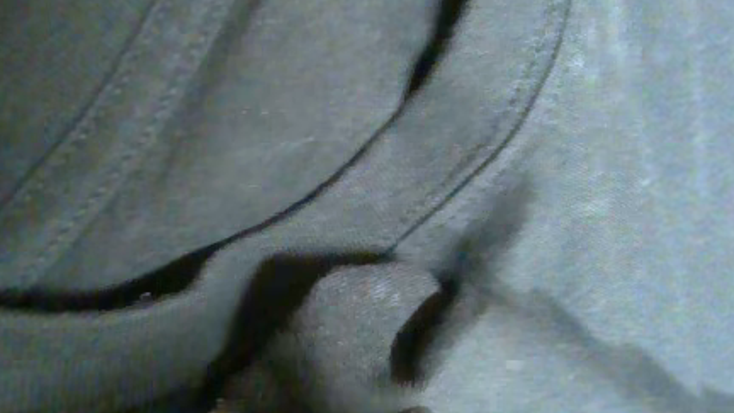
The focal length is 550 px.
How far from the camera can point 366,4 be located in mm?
107

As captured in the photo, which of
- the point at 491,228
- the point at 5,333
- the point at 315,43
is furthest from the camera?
the point at 491,228

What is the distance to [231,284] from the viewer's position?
101 mm

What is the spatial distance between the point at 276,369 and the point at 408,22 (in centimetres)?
7.2

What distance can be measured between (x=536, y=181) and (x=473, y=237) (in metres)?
0.02

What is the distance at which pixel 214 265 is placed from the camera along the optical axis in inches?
3.90

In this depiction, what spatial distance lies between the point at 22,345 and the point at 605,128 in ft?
0.44

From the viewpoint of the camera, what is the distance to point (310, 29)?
0.10m

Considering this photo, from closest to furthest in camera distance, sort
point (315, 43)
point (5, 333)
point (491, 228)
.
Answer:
1. point (5, 333)
2. point (315, 43)
3. point (491, 228)

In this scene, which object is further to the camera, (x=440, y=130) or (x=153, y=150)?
(x=440, y=130)

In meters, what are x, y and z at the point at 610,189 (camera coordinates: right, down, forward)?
(0.062, -0.004, 0.146)

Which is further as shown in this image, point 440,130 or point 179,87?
point 440,130

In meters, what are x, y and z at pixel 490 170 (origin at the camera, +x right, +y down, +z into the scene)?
(0.026, -0.008, 0.122)

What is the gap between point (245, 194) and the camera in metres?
0.10

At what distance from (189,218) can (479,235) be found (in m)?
0.07

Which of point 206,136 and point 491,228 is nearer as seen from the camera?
point 206,136

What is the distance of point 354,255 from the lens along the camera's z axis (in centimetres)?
11.5

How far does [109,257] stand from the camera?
0.09 metres

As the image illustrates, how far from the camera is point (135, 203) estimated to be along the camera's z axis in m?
0.09

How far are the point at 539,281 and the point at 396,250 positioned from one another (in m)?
0.04

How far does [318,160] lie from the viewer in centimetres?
10.8

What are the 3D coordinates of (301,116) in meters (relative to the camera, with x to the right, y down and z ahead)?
(-0.012, -0.017, 0.104)

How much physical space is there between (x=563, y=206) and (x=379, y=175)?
4.9cm
